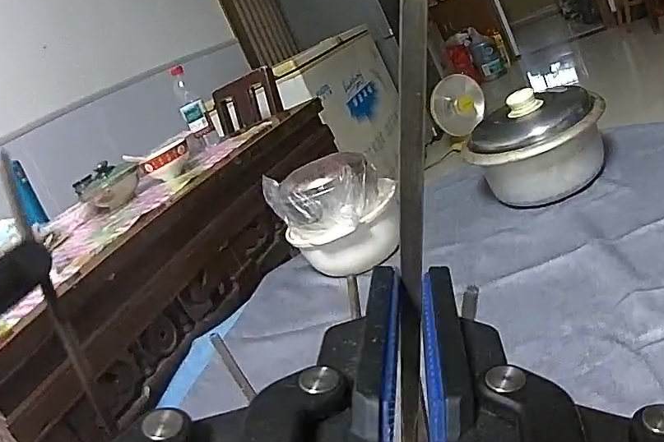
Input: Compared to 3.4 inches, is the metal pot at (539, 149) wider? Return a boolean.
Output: True
